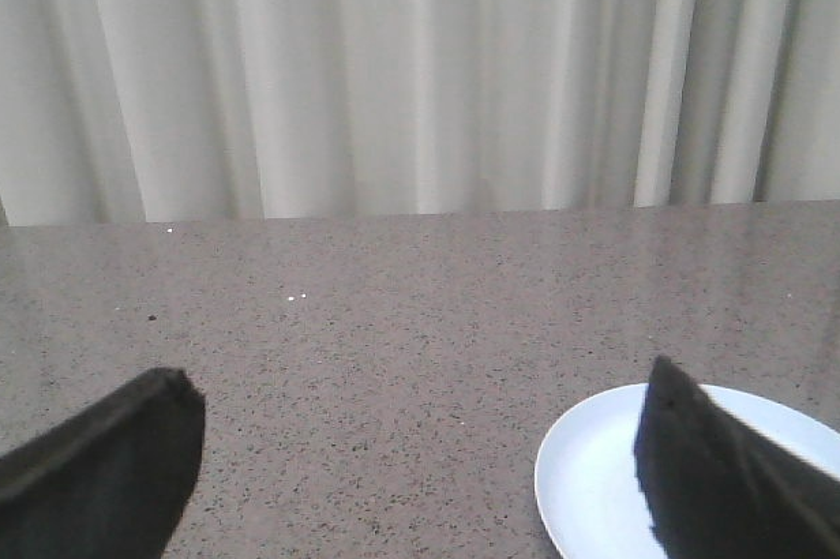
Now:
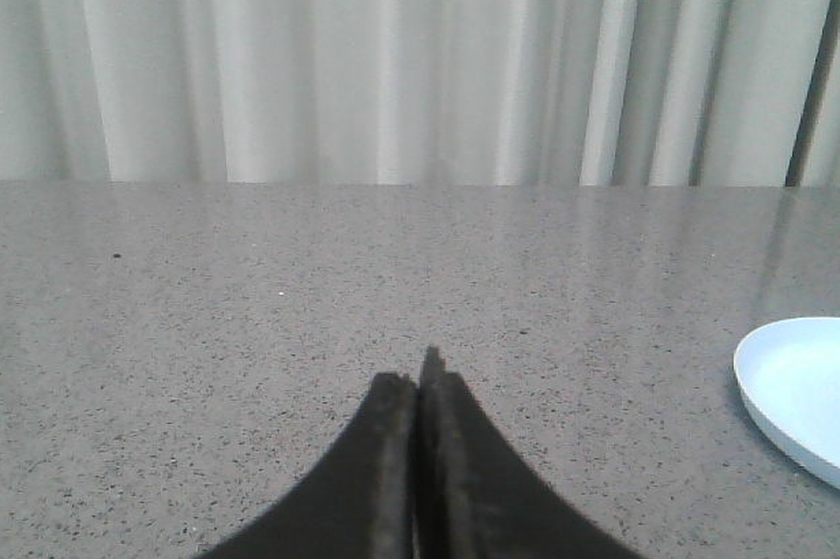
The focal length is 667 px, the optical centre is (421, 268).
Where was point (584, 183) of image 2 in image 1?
[639, 204]
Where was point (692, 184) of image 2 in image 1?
[757, 200]
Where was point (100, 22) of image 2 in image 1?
[125, 64]
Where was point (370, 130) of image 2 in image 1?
[407, 158]
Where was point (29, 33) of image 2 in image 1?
[55, 77]
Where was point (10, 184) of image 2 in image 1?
[47, 231]
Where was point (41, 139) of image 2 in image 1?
[75, 183]
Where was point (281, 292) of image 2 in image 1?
[319, 360]
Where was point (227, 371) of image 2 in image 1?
[263, 468]
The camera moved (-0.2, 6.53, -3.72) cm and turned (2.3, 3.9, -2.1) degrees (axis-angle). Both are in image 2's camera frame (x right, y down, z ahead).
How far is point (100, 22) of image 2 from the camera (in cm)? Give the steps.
Match in image 1: (125, 64)
Lens distortion: small
With the camera's turn undone = (125, 64) rotated by (-2.3, -3.9, 2.1) degrees = (80, 75)
Parallax in y = 75 - 22 = 53 px
Pixels from centre = 75 - 268 = -193 px
Depth = (focal length * move down - pixels from centre * move ahead) / parallax = (667 * 6.53 - (-193) * (-3.72)) / 53 = (4355.51 - 717.96) / 53 = 3637.55 / 53 = 68.6 cm
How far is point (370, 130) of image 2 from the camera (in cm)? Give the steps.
Match in image 1: (407, 158)
Lens distortion: small
With the camera's turn undone = (407, 158) rotated by (-2.3, -3.9, 2.1) degrees = (365, 184)
Parallax in y = 184 - 130 = 54 px
Pixels from centre = 184 - 268 = -84 px
Depth = (focal length * move down - pixels from centre * move ahead) / parallax = (667 * 6.53 - (-84) * (-3.72)) / 54 = (4355.51 - 312.48) / 54 = 4043.03 / 54 = 74.9 cm
